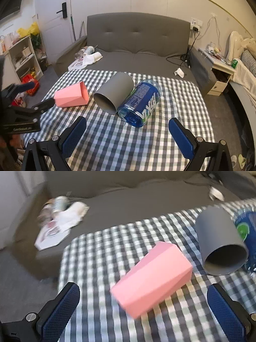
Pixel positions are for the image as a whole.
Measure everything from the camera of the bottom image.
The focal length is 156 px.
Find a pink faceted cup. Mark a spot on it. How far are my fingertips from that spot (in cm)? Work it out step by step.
Where the fingertips would meet: at (142, 280), depth ≈ 13.1 cm
Pink faceted cup: at (152, 280), depth ≈ 17.3 cm
Ahead = object depth − fingertip depth = 17.3 − 13.1 = 4.2 cm
Right of the fingertips ≈ 1.1 cm
Down from the fingertips ≈ 1.2 cm
Straight-line distance = √(ahead² + right² + down²) = √(4.2² + 1.1² + 1.2²) = 4.5 cm
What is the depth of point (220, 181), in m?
0.92
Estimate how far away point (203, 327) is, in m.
0.17
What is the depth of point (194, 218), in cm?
33.3
